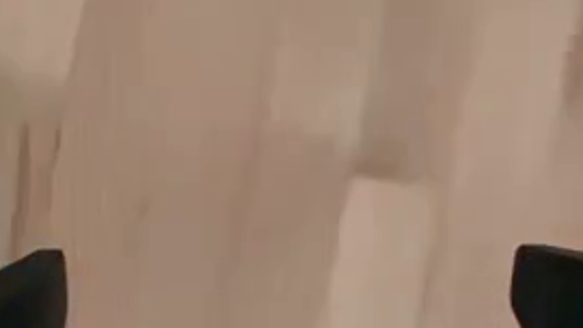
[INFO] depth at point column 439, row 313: 347 millimetres
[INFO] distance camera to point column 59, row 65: 328 millimetres
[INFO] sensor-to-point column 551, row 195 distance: 351 millimetres
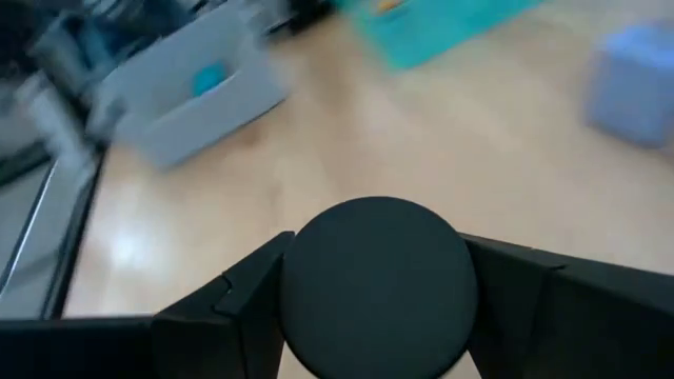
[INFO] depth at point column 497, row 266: 72 millimetres
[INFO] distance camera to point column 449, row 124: 284 millimetres
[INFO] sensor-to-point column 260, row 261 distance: 80 millimetres
